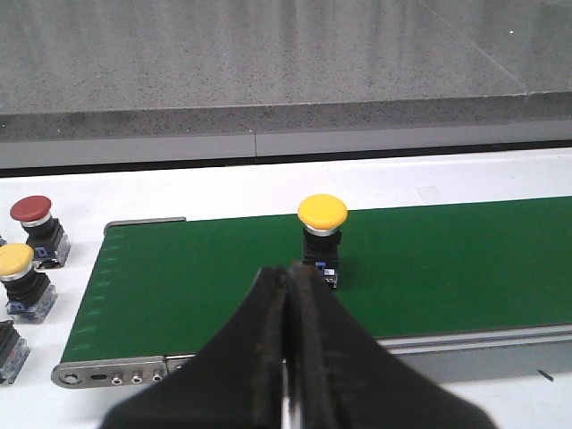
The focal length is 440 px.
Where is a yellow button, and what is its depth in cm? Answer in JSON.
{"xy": [323, 210], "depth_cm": 34.2}
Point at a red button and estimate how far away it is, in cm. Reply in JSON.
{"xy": [30, 209], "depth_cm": 44.3}
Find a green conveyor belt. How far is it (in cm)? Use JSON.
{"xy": [479, 265], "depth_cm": 38.5}
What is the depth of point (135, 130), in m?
0.59
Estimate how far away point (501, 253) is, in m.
0.40
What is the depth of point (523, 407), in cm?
35.5
